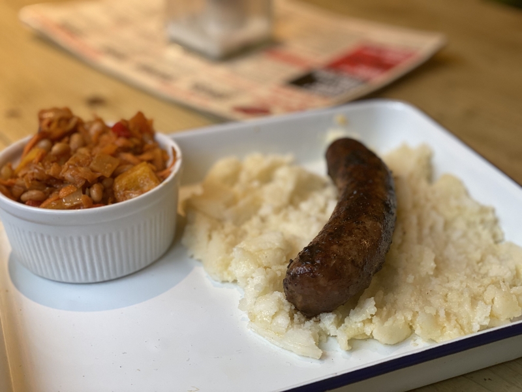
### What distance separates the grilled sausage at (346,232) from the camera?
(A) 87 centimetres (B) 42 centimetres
B

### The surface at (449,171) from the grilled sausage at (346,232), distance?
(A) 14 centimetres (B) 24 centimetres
A

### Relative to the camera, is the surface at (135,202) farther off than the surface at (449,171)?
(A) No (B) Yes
A

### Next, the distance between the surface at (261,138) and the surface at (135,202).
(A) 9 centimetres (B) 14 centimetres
B

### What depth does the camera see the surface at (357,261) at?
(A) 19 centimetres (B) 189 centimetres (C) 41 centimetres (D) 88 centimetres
C

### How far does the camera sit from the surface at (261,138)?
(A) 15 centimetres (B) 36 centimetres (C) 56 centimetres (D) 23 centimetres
C

